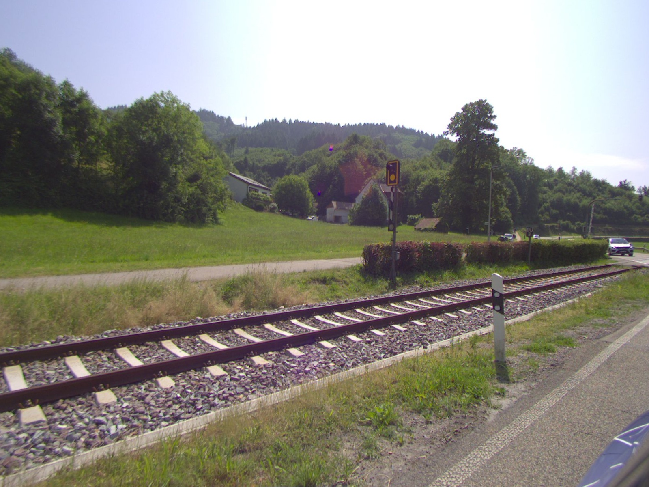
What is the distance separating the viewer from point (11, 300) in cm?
694

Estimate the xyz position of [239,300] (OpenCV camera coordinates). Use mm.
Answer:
(-1909, 1216, 8905)

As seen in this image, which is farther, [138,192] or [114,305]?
[138,192]

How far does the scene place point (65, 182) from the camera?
41.8 metres

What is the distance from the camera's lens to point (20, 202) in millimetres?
37398

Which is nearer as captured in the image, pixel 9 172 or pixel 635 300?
pixel 635 300

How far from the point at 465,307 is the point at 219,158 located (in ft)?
162

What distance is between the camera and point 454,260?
19.0m

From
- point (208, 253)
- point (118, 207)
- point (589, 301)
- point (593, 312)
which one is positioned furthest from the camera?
point (118, 207)

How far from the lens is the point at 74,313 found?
24.6 ft

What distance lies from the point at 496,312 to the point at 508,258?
1477 centimetres

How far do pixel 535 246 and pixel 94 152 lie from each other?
1726 inches

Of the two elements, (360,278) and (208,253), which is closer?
(360,278)

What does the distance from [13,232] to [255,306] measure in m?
28.7

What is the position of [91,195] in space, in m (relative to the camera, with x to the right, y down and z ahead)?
(-25.26, -5.02, 42.30)

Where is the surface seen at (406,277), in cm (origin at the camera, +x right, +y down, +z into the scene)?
(305, 122, 1521)

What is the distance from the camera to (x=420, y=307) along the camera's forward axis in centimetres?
978

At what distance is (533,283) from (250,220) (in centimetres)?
5822

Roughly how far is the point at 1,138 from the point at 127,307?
4382 centimetres

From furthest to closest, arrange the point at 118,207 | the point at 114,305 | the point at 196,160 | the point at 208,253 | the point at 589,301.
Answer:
1. the point at 196,160
2. the point at 118,207
3. the point at 208,253
4. the point at 589,301
5. the point at 114,305

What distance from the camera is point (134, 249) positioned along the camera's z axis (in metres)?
20.7

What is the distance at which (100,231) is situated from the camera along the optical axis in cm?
3516

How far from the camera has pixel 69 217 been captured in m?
38.3
